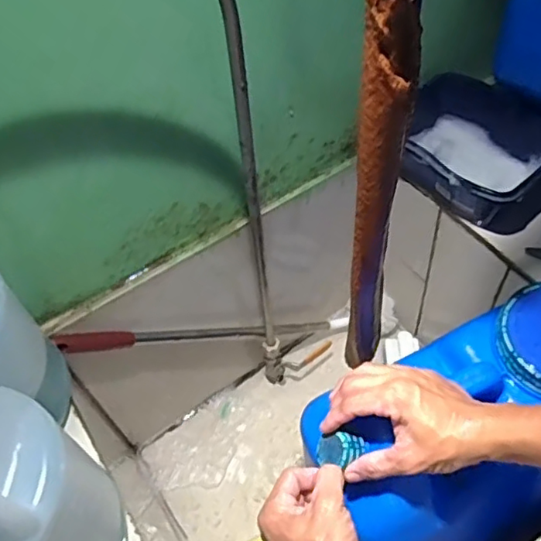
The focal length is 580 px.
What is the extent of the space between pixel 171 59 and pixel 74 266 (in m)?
0.243

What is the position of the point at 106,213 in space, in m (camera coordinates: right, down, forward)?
(-0.170, -0.061, 0.620)

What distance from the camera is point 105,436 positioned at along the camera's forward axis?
904mm

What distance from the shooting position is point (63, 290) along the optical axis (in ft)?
2.155

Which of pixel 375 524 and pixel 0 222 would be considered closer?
pixel 375 524

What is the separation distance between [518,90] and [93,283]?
567mm

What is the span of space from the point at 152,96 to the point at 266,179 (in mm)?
196

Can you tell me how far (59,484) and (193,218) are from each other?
36.9 cm

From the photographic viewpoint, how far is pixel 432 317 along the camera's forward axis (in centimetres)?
96.0

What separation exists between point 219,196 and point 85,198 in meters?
0.169

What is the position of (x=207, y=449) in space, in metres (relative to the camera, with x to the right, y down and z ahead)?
(-0.098, 0.281, 0.927)

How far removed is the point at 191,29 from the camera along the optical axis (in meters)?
0.546

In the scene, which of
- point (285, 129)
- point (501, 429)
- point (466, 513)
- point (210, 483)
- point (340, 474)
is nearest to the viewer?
point (501, 429)

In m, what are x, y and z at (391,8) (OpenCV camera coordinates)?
(0.066, -0.142, 0.305)

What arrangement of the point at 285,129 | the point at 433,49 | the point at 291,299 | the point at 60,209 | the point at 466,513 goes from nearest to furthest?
the point at 466,513 < the point at 60,209 < the point at 285,129 < the point at 433,49 < the point at 291,299

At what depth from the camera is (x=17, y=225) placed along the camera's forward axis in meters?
0.565

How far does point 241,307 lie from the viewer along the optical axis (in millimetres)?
905

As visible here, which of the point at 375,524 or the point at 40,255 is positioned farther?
the point at 40,255

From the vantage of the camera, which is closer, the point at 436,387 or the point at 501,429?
the point at 501,429

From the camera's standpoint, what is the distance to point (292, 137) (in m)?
0.702

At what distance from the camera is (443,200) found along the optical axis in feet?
2.358

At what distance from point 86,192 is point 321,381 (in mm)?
553

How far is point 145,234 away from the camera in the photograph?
670 millimetres
